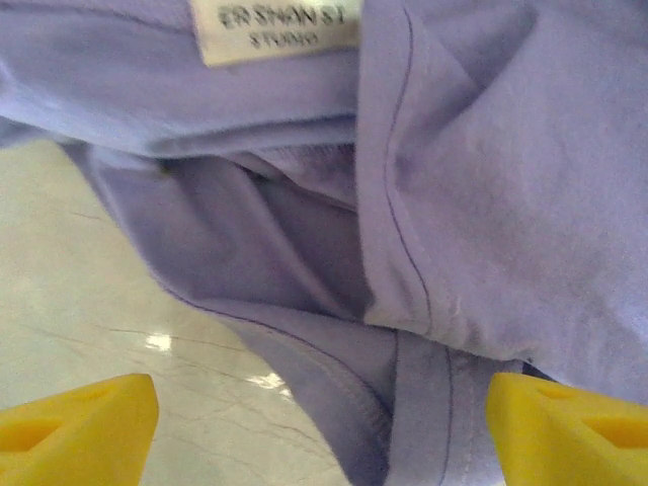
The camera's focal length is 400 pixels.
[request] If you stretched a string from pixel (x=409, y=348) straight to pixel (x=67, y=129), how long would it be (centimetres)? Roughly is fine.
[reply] 12 centimetres
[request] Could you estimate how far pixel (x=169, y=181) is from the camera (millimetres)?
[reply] 121 millimetres
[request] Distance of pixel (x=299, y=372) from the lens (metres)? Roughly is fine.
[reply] 0.14 metres
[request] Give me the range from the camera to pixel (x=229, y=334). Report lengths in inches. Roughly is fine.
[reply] 5 inches
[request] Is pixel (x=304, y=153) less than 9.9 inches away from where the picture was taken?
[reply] Yes
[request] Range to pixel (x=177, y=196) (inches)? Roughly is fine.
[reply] 5 inches
